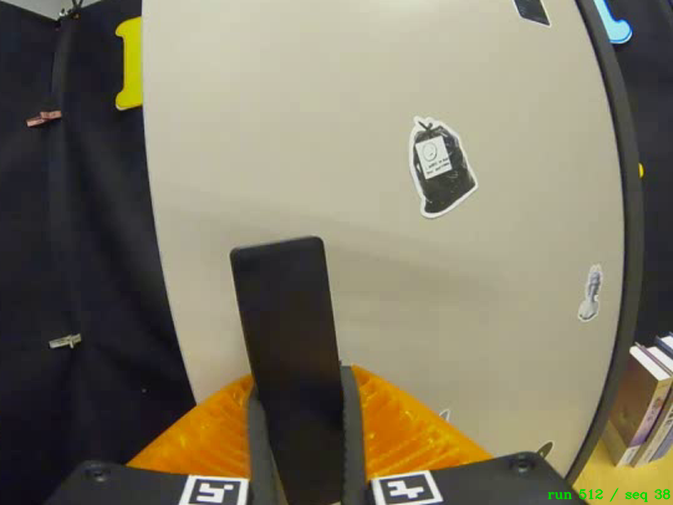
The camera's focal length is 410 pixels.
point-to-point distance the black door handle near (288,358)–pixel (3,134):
115.4 cm
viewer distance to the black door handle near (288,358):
13.3 cm
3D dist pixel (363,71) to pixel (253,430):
16.8 cm
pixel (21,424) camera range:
81.9 cm
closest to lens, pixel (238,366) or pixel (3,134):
Pixel (238,366)
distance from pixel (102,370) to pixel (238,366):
98.9 cm
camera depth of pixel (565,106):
23.1 cm
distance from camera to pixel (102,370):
89.0 cm
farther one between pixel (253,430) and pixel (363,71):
Pixel (363,71)
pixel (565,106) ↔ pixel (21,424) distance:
144.0 cm
